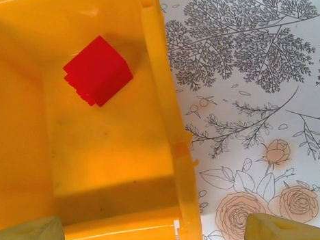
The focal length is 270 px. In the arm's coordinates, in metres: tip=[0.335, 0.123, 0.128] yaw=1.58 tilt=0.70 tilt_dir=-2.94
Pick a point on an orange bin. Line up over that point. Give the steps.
Orange bin: pixel (102, 160)
Where the gripper would land: (171, 212)
Offset right in the picture ~ -0.058 m
Offset up in the picture ~ 0.038 m
Picture right, in the arm's axes = (cos(yaw), sin(yaw)) = (cos(1.58), sin(1.58)) = (-0.009, 1.000)
Picture up, in the arm's axes = (-sin(yaw), cos(yaw)) = (-1.000, -0.009)
Move = offset right * picture right + offset up * picture up = -0.058 * (-0.009, 1.000) + 0.038 * (-1.000, -0.009) = (-0.037, -0.058) m
Target = tip + move = (0.335, 0.123) + (-0.037, -0.058) = (0.298, 0.065) m
Length of the move = sqrt((-0.037)**2 + (-0.058)**2) = 0.069 m
Lined up before moving (within 0.02 m)? 0.069 >= 0.02, so no
